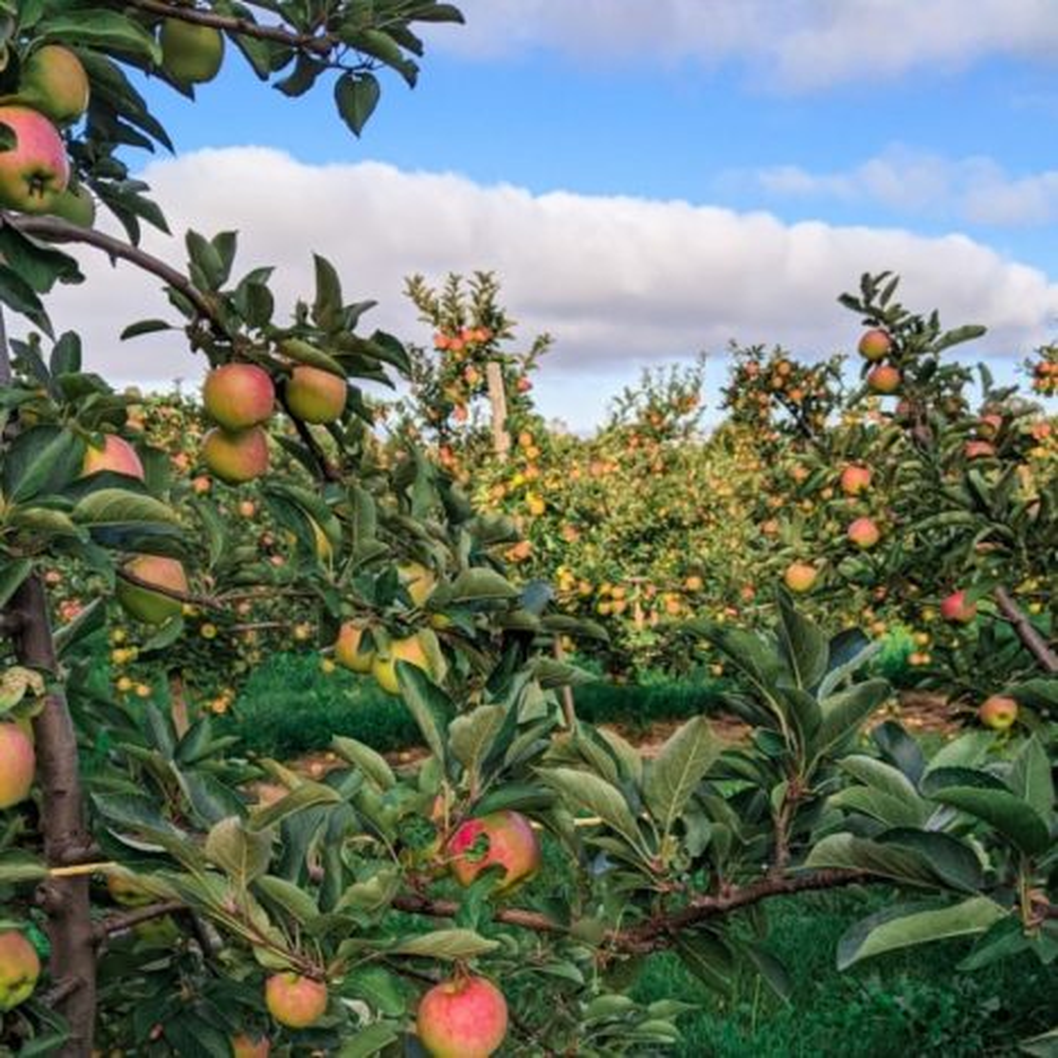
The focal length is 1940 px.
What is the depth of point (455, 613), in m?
1.626
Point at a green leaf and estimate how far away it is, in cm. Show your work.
Position in the image: (916, 928)
Endpoints: (839, 946), (1009, 912)
Size in pixels = √((1009 − 839)² + (946 − 912)²) = 173 px
True size ≈ 11.1 cm
Distance from the camera = focal length × true size / size in pixels = 1940 × 11.1 / 173 = 124.5 cm
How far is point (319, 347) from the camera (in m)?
1.734
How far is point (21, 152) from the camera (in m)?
1.488
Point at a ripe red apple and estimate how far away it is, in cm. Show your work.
Position in the image: (500, 848)
Endpoints: (448, 851), (539, 846)
Size in pixels = √((539 − 448)² + (851 − 846)²) = 91 px
True size ≈ 7.1 cm
Distance from the camera = focal length × true size / size in pixels = 1940 × 7.1 / 91 = 151.4 cm
